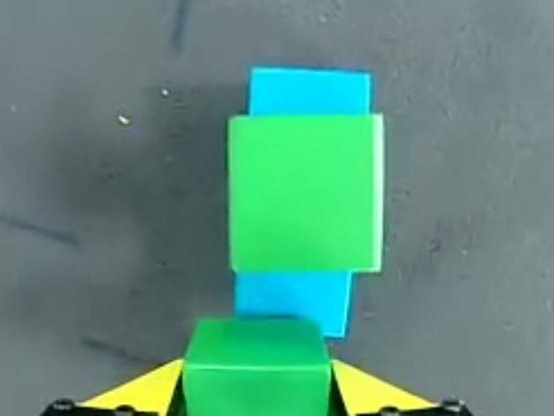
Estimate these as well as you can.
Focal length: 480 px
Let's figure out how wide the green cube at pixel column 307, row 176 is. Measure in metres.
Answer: 0.029
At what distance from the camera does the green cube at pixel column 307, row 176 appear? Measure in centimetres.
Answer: 8.9
